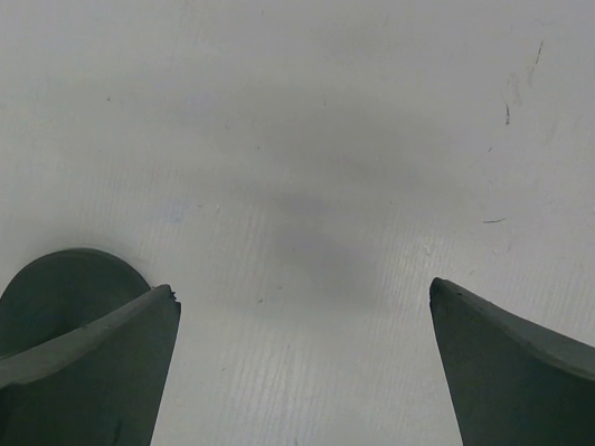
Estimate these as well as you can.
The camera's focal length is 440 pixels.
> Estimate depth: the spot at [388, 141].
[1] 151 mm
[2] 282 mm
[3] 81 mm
2
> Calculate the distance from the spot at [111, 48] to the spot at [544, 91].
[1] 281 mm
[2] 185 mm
1
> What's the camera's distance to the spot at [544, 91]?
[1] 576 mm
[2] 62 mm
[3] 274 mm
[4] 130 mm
3
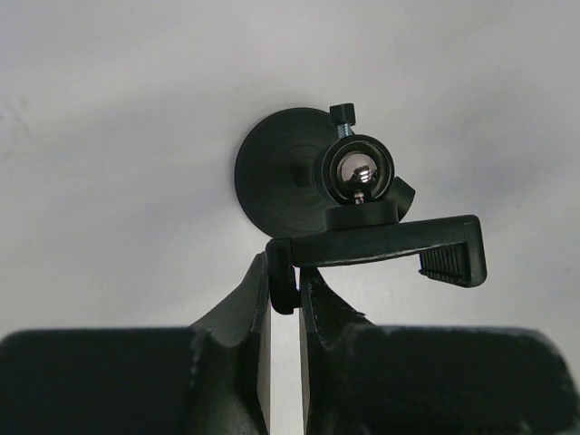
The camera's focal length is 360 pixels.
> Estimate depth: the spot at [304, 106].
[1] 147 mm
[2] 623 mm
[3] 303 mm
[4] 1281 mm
3
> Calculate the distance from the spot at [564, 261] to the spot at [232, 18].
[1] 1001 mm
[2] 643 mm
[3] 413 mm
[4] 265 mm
3
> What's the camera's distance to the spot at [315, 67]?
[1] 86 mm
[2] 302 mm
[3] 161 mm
2
